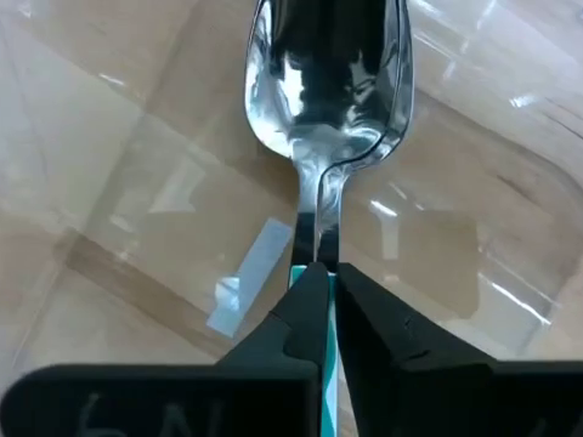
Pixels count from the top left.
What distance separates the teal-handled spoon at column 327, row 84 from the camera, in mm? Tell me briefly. The z-distance from the camera to the teal-handled spoon at column 327, row 84 is 101 mm.
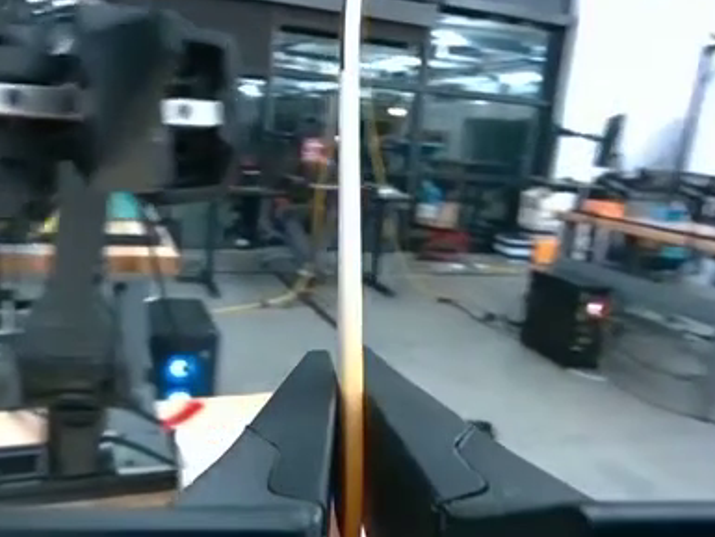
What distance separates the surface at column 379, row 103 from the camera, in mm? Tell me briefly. The z-distance from the camera to the surface at column 379, row 103 is 4962 mm.
